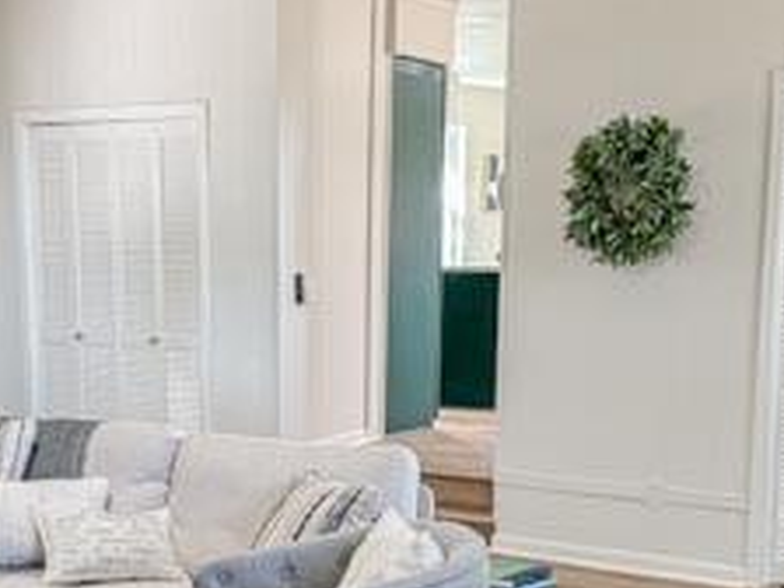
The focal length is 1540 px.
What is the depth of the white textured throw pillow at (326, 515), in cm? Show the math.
Edge pixels: (254, 537), (383, 506)
True size ≈ 35.6 cm
Size in pixels = sqrt((383 - 254)^2 + (537 - 506)^2) = 133 px
Depth = focal length * true size / size in pixels = 1540 * 35.6 / 133 = 412.2 cm
